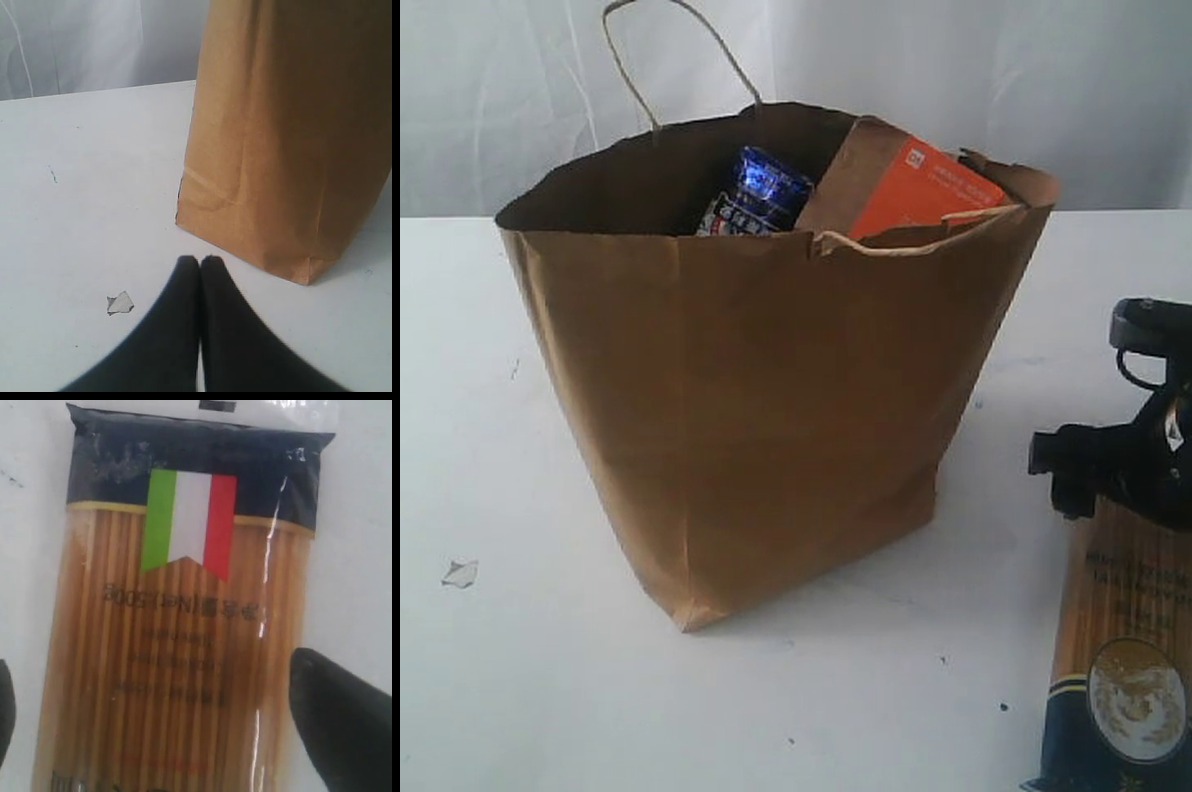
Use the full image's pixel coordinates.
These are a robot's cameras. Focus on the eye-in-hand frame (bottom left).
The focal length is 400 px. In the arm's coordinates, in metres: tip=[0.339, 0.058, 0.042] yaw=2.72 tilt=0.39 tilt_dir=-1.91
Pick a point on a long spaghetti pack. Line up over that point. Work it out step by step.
Long spaghetti pack: pixel (185, 645)
Spot straight below the gripper: (148, 684)
Error right in the picture ~ 0.011 m
Error up in the picture ~ 0.012 m
Picture right, in the arm's axes = (cos(yaw), sin(yaw)) = (cos(2.72), sin(2.72)) = (-0.912, 0.409)
Picture up, in the arm's axes = (-sin(yaw), cos(yaw)) = (-0.409, -0.912)
Move = error right * picture right + error up * picture up = 0.011 * (-0.912, 0.409) + 0.012 * (-0.409, -0.912) = (-0.015, -0.006) m
Goal = tip + move = (0.339, 0.058) + (-0.015, -0.006) = (0.324, 0.052) m
Length of the move = sqrt((-0.015)**2 + (-0.006)**2) = 0.016 m
Lined up before the move (within 0.02 m)? 0.016 < 0.02, so yes
